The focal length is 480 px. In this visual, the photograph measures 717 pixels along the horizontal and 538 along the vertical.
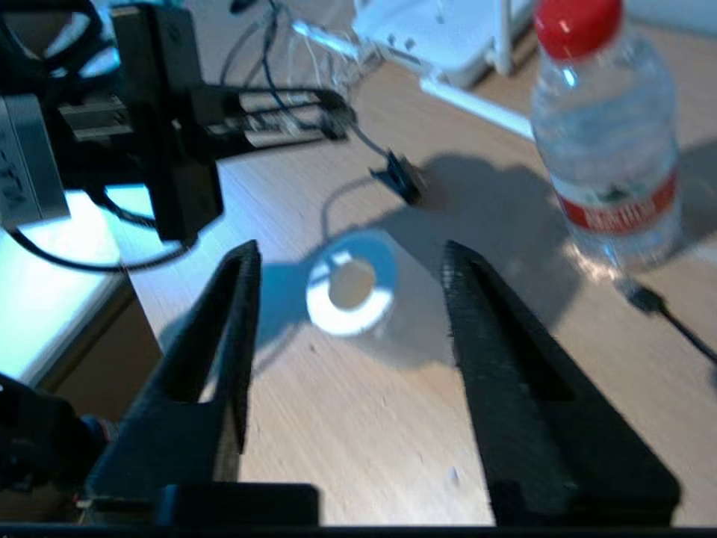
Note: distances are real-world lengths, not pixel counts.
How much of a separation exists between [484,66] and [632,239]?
238 mm

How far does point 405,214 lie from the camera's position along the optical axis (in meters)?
0.456

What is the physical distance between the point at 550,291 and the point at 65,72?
1.103ft

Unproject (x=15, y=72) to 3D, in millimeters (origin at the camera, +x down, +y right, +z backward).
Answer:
(-98, -170, -222)

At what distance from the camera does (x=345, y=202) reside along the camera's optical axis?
19.73 inches

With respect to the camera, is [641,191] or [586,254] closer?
[641,191]

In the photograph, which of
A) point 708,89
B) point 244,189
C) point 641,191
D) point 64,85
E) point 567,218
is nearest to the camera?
point 64,85

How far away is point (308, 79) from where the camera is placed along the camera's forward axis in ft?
2.015

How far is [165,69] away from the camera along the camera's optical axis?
0.712 ft

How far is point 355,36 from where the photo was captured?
1.948 ft

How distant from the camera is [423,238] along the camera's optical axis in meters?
0.435

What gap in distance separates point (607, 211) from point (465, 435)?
17.6cm

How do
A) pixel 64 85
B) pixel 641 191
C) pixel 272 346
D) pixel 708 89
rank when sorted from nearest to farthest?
pixel 64 85
pixel 641 191
pixel 708 89
pixel 272 346

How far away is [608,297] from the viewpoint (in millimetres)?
341

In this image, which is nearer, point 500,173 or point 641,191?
point 641,191

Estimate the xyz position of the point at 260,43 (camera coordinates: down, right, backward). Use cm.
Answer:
(-34.1, -15.0, -71.7)

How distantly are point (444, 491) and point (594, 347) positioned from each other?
0.460 feet

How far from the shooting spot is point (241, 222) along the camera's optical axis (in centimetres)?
57.6

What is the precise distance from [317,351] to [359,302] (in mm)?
141

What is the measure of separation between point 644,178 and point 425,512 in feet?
0.824

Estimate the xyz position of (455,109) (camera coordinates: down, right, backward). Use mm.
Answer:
(-154, 93, -476)

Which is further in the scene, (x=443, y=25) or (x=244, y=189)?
(x=244, y=189)

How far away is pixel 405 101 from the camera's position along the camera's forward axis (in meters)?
0.515
